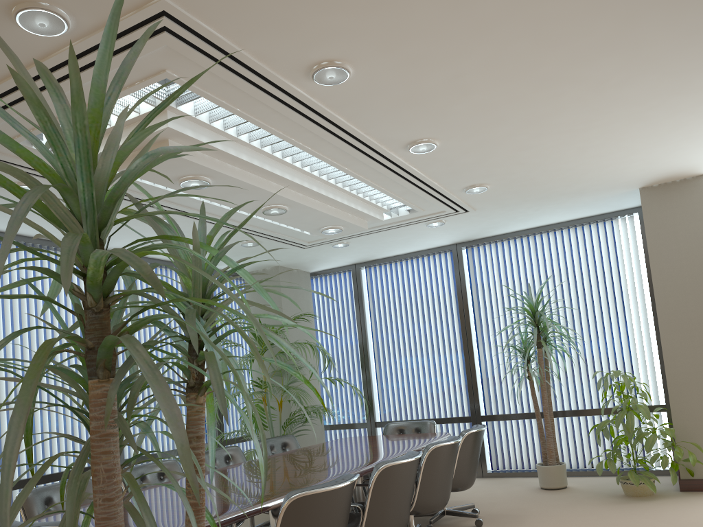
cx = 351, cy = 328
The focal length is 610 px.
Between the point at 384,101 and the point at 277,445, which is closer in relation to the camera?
the point at 384,101

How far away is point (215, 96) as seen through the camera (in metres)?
3.42

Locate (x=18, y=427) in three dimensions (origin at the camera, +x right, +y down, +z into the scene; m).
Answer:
(-0.44, 0.13, 0.81)

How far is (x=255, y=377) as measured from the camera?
8.39 meters

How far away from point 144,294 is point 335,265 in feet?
24.7

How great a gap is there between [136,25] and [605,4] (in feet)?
7.19

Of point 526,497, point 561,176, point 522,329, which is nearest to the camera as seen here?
point 561,176

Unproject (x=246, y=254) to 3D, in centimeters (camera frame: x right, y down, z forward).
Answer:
(-129, -90, 740)

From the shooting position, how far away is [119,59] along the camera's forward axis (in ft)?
9.64

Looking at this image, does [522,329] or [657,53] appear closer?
[657,53]

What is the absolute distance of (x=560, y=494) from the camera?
6289 mm

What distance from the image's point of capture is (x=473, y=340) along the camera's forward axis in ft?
25.8

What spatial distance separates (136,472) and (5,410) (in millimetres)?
3930

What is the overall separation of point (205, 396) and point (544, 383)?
5.87 metres

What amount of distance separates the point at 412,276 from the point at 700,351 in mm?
3671

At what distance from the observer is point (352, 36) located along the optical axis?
9.70 ft

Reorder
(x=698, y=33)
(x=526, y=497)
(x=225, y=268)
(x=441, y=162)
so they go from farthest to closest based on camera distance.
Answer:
(x=526, y=497)
(x=441, y=162)
(x=698, y=33)
(x=225, y=268)

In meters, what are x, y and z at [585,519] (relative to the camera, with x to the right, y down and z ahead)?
(2.02, 1.65, 5.22)

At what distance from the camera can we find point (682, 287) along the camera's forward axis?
5.95 m

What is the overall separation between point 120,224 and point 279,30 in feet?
11.2

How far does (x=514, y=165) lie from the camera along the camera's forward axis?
5097 mm

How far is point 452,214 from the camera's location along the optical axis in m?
6.42

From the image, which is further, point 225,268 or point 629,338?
point 629,338
